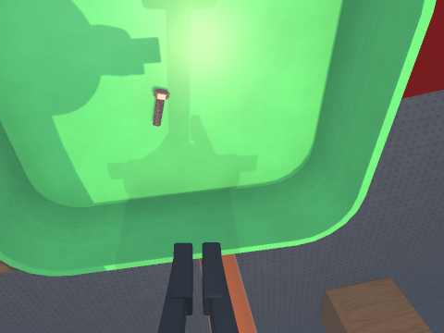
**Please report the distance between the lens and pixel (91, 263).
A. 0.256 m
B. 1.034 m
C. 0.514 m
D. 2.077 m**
A.

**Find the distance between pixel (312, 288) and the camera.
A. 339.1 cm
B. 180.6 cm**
B.

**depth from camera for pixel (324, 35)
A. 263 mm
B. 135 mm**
A.

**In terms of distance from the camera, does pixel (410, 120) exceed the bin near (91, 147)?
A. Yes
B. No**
A.

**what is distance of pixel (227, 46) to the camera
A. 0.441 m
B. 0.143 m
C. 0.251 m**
C.

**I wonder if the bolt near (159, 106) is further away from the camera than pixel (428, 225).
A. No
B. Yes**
A.

